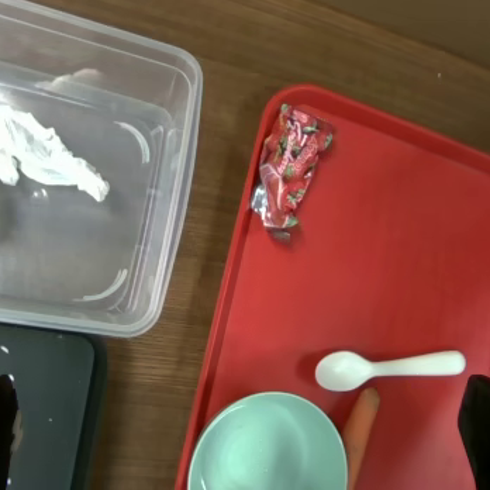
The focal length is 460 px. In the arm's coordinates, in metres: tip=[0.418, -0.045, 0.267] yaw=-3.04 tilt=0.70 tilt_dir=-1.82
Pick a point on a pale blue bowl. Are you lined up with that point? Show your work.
Pale blue bowl: pixel (268, 448)
Spot straight below the gripper: (143, 344)
Offset right in the image ≈ 0.099 m
Offset up in the image ≈ -0.078 m
Image right, in the arm's axes = (cos(yaw), sin(yaw)) = (cos(-3.04), sin(-3.04)) = (-0.995, -0.101)
Image up, in the arm's axes = (-sin(yaw), cos(yaw)) = (0.101, -0.995)
Move = offset right × image right + offset up × image up = 0.099 × (-0.995, -0.101) + (-0.078) × (0.101, -0.995) = (-0.106, 0.068) m
New position = tip + move = (0.418, -0.045) + (-0.106, 0.068) = (0.312, 0.023) m
Length of the move = √((-0.106)² + 0.068²) = 0.126 m
Lined up (within 0.02 m)? 0.126 ≥ 0.02, so no
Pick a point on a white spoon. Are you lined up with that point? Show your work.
White spoon: pixel (344, 371)
Spot straight below the gripper: (143, 344)
Offset right in the image ≈ 0.167 m
Offset up in the image ≈ -0.021 m
Image right, in the arm's axes = (cos(yaw), sin(yaw)) = (cos(-3.04), sin(-3.04)) = (-0.995, -0.101)
Image up, in the arm's axes = (-sin(yaw), cos(yaw)) = (0.101, -0.995)
Move = offset right × image right + offset up × image up = 0.167 × (-0.995, -0.101) + (-0.021) × (0.101, -0.995) = (-0.168, 0.004) m
New position = tip + move = (0.418, -0.045) + (-0.168, 0.004) = (0.250, -0.041) m
Length of the move = √((-0.168)² + 0.004²) = 0.168 m
Lined up (within 0.02 m)? 0.168 ≥ 0.02, so no
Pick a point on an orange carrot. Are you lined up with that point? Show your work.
Orange carrot: pixel (356, 432)
Spot straight below the gripper: (143, 344)
Offset right in the image ≈ 0.173 m
Offset up in the image ≈ -0.070 m
Image right, in the arm's axes = (cos(yaw), sin(yaw)) = (cos(-3.04), sin(-3.04)) = (-0.995, -0.101)
Image up, in the arm's axes = (-sin(yaw), cos(yaw)) = (0.101, -0.995)
Move = offset right × image right + offset up × image up = 0.173 × (-0.995, -0.101) + (-0.070) × (0.101, -0.995) = (-0.179, 0.052) m
New position = tip + move = (0.418, -0.045) + (-0.179, 0.052) = (0.239, 0.007) m
Length of the move = √((-0.179)² + 0.052²) = 0.186 m
Lined up (within 0.02 m)? 0.186 ≥ 0.02, so no
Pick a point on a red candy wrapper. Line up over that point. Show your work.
Red candy wrapper: pixel (300, 138)
Spot straight below the gripper: (143, 344)
Offset right in the image ≈ 0.126 m
Offset up in the image ≈ 0.178 m
Image right, in the arm's axes = (cos(yaw), sin(yaw)) = (cos(-3.04), sin(-3.04)) = (-0.995, -0.101)
Image up, in the arm's axes = (-sin(yaw), cos(yaw)) = (0.101, -0.995)
Move = offset right × image right + offset up × image up = 0.126 × (-0.995, -0.101) + 0.178 × (0.101, -0.995) = (-0.107, -0.190) m
New position = tip + move = (0.418, -0.045) + (-0.107, -0.190) = (0.311, -0.235) m
Length of the move = √((-0.107)² + (-0.190)²) = 0.218 m
Already lined up (within 0.02 m)? 0.218 ≥ 0.02, so no
